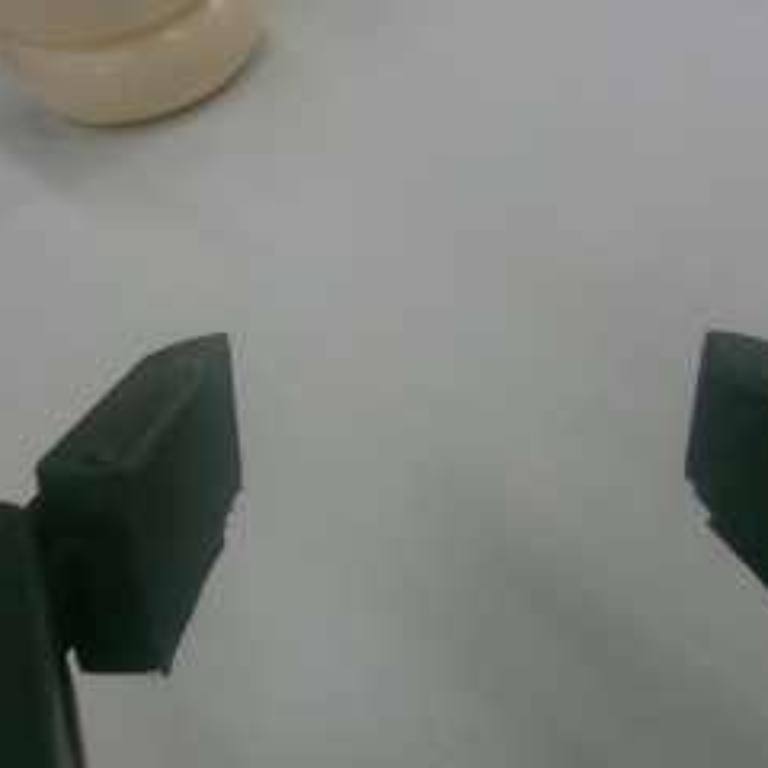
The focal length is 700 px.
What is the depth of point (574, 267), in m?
0.20
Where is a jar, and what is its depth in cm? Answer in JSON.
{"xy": [123, 49], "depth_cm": 24.0}
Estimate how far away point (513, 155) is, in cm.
23.1
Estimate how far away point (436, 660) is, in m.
0.14
